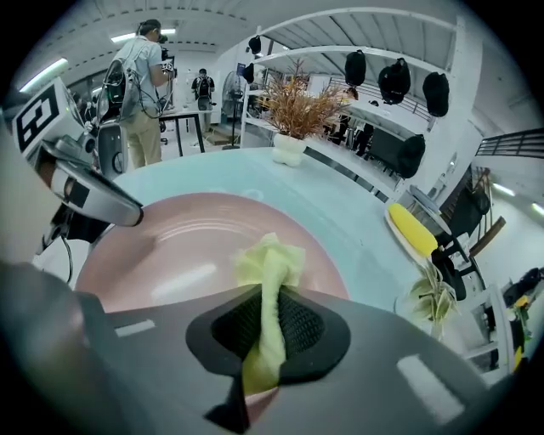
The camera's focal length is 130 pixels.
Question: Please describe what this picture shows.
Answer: The picture shows a gripper holding a pale yellow cloth over a pink plate on a light-coloured table, with a potted plant, shelving and people in the room behind it.

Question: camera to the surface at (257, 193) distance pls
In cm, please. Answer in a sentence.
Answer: Its depth is about 23.3 cm.

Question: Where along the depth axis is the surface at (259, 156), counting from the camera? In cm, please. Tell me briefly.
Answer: Approximately 37.2 cm.

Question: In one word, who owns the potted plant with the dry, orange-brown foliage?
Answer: Unknown

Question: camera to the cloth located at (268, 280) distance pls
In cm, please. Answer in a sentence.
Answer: I'd estimate 9.7 cm.

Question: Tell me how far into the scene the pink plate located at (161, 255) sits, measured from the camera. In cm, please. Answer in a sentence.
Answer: The depth is 11.4 cm.

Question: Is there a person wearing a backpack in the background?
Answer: Yes, a person in the background is wearing a backpack.

